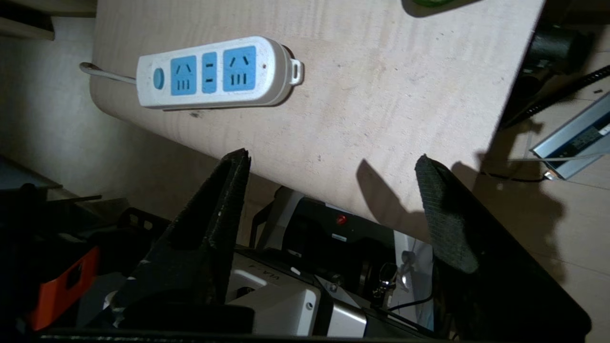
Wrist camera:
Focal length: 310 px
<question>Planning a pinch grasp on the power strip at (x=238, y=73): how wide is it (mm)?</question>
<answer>approximately 53 mm</answer>
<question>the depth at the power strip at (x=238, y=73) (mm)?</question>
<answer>approximately 249 mm</answer>
